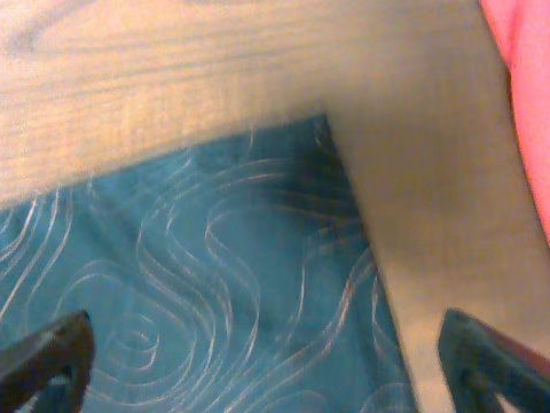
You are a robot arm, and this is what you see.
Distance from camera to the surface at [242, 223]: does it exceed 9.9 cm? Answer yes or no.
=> yes
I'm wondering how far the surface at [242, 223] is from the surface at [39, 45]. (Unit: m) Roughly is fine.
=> 0.20 m
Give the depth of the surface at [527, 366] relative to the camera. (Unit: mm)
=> 70 mm
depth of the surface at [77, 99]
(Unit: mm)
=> 241 mm
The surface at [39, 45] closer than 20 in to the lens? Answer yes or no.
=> yes
